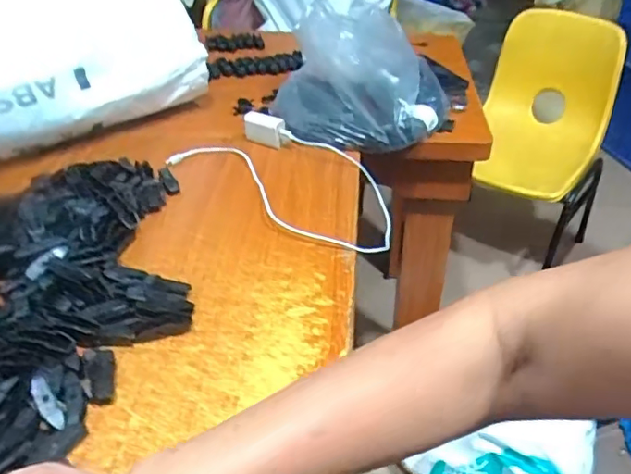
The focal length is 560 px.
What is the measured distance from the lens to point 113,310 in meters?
0.536

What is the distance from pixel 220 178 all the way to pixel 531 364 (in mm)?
534

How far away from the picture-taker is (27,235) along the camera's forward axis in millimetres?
612

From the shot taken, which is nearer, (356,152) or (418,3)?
(356,152)

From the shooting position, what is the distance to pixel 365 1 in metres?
1.637

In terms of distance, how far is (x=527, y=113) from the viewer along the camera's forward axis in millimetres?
1499

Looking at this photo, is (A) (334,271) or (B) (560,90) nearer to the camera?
(A) (334,271)

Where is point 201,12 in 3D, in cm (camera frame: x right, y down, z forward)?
(-29.9, -59.1, 151.8)

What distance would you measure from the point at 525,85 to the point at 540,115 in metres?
0.132

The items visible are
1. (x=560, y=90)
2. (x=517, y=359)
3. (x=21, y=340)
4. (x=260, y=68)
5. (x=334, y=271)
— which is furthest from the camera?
(x=560, y=90)

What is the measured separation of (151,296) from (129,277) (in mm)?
46

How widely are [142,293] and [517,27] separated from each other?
119.6 cm

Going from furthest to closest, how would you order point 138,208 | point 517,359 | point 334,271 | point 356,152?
1. point 356,152
2. point 138,208
3. point 334,271
4. point 517,359

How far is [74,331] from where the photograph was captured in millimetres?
509

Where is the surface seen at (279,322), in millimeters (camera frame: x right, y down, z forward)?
(-34, 82, 540)

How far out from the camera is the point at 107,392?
18.47 inches

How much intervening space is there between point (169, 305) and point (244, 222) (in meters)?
0.169

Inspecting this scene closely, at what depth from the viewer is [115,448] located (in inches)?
17.33

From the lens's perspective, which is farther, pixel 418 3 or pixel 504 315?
pixel 418 3

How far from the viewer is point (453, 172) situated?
33.86 inches

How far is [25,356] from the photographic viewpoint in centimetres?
48.7

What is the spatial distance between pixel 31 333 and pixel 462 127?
0.659 metres

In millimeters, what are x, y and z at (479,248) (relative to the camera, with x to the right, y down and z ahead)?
(462, 32, 1559)
